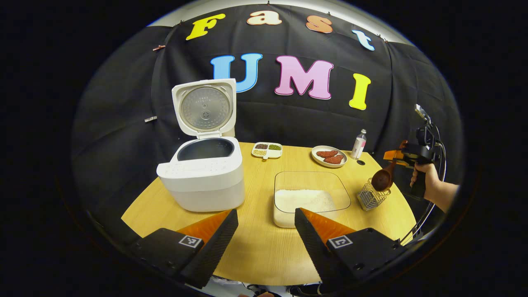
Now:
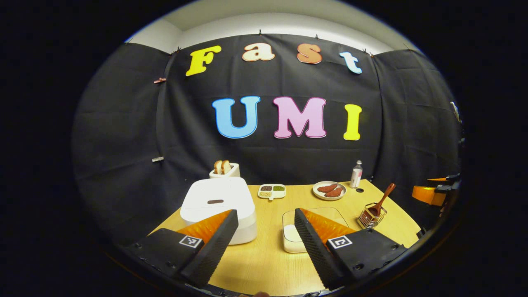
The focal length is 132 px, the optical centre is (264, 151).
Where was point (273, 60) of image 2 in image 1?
[279, 25]
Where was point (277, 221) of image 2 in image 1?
[269, 184]
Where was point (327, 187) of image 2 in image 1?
[327, 153]
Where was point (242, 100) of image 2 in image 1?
[243, 56]
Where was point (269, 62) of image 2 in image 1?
[275, 26]
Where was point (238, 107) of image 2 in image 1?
[238, 63]
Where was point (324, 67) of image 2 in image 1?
[334, 37]
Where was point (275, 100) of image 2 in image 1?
[279, 58]
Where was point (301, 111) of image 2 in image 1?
[306, 71]
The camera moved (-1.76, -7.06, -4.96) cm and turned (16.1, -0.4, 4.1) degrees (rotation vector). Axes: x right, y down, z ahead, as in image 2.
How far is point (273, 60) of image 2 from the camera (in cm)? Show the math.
Same point in image 1: (279, 25)
Lens distortion: too large to triangulate
Depth ≈ 72.0 cm
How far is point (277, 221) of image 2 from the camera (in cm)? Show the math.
Same point in image 1: (269, 184)
Lens distortion: too large to triangulate
Depth ≈ 48.6 cm
